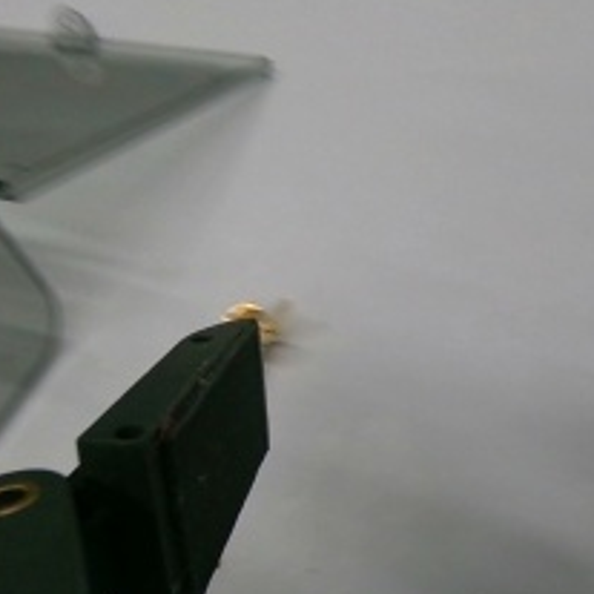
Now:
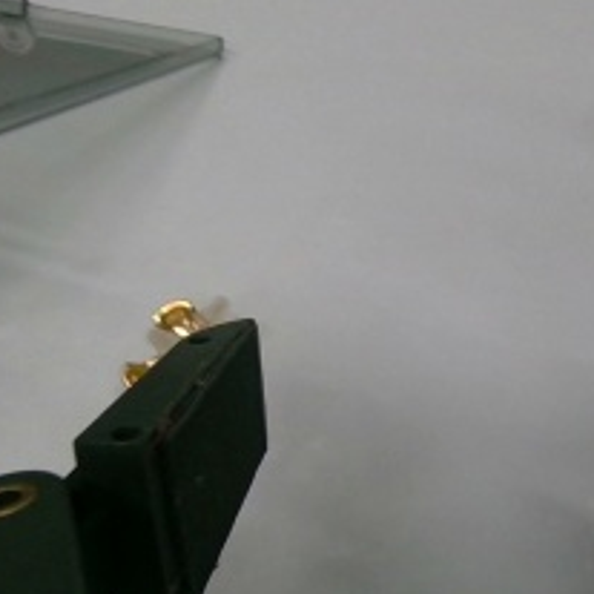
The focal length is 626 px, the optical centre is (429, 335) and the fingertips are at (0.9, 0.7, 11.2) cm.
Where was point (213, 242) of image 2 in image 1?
[272, 250]
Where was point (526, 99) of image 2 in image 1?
[554, 100]
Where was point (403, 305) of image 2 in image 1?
[438, 304]
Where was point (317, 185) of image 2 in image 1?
[360, 193]
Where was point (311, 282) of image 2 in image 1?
[357, 284]
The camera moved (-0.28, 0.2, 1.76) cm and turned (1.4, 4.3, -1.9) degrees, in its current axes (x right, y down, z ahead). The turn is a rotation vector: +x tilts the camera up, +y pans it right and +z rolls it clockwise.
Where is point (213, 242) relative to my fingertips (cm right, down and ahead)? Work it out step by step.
Same point in image 1: (272, 250)
Lens distortion: small
With the camera's turn undone = (272, 250) rotated by (-1.4, -4.3, 1.9) degrees = (224, 258)
Disparity in y = 258 - 242 = 16 px
Pixels from centre = 258 - 335 = -77 px
Depth = (focal length * move down - pixels from centre * move ahead) / disparity = (626 * 0.2 - (-77) * 1.76) / 16 = (125.2 - (-135.52)) / 16 = 260.72 / 16 = 16.3 cm
Right of the camera = (x - centre x) * depth / focal length = (213 - 429) * 16.3 / 626 = -5.6 cm
Down from the camera = (y - centre y) * depth / focal length = (242 - 335) * 16.3 / 626 = -2.4 cm
From the fingertips = (right, down, depth) - fingertips = (-5.6, -2.4, 16.3) - (0.9, 0.7, 11.2) = (-6.5, -3.1, 5.1) cm
Between the fingers? no
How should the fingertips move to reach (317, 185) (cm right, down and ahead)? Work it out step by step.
Same point in image 1: (360, 193)
Lens distortion: small
With the camera's turn undone = (360, 193) rotated by (-1.4, -4.3, 1.9) degrees = (317, 205)
Disparity in y = 205 - 185 = 20 px
Pixels from centre = 205 - 335 = -130 px
Depth = (focal length * move down - pixels from centre * move ahead) / disparity = (626 * 0.2 - (-130) * 1.76) / 20 = (125.2 - (-228.8)) / 20 = 354 / 20 = 17.7 cm
Right of the camera = (x - centre x) * depth / focal length = (317 - 429) * 17.7 / 626 = -3.2 cm
Down from the camera = (y - centre y) * depth / focal length = (185 - 335) * 17.7 / 626 = -4.2 cm
From the fingertips = (right, down, depth) - fingertips = (-3.2, -4.2, 17.7) - (0.9, 0.7, 11.2) = (-4.1, -4.9, 6.5) cm
Between the fingers? no
